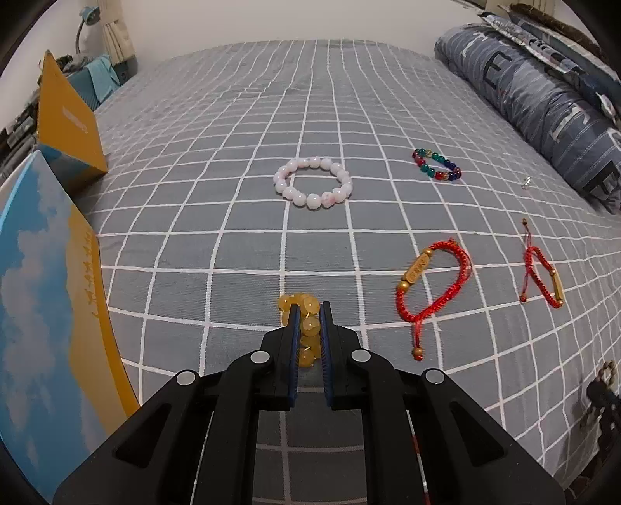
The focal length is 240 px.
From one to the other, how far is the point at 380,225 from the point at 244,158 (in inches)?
6.60

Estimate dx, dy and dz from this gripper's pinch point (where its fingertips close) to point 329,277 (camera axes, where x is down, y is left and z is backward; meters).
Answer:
(-0.020, -0.014, -0.027)

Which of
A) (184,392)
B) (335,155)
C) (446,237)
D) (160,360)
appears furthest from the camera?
(335,155)

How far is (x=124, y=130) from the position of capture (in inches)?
14.53

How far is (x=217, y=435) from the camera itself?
0.04 metres

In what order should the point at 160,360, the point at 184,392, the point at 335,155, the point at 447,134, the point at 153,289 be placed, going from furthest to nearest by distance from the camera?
the point at 447,134 → the point at 335,155 → the point at 153,289 → the point at 160,360 → the point at 184,392

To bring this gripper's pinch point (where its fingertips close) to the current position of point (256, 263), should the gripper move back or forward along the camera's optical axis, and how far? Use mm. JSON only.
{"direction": "forward", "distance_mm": 32}

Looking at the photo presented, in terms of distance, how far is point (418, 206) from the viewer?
0.20m

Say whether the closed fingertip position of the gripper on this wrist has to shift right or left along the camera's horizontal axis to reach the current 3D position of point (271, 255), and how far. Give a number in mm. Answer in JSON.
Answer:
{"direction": "left", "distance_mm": 26}

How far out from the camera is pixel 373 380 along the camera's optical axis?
0.06 meters

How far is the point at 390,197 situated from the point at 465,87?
0.84 m

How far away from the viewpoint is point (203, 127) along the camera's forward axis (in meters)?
0.31

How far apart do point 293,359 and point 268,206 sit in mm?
145

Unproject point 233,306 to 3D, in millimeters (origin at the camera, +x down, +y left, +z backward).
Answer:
(33, 48, -146)

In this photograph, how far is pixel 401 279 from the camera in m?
0.15

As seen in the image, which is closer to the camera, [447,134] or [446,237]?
[446,237]

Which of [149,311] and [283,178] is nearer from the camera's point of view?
[149,311]

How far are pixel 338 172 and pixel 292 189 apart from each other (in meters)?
0.05

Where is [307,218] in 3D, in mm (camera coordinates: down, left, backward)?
(-29, 1, -188)

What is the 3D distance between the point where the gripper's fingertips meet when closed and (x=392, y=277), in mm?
66

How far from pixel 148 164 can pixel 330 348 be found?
32.4 cm

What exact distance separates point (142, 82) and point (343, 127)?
0.91 meters

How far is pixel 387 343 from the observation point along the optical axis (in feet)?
0.44

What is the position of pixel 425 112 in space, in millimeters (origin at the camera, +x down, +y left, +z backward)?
(-294, -243, -387)

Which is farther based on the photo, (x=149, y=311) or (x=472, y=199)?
(x=472, y=199)

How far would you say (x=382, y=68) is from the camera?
1.855 ft

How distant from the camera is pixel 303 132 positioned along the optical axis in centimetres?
29.1
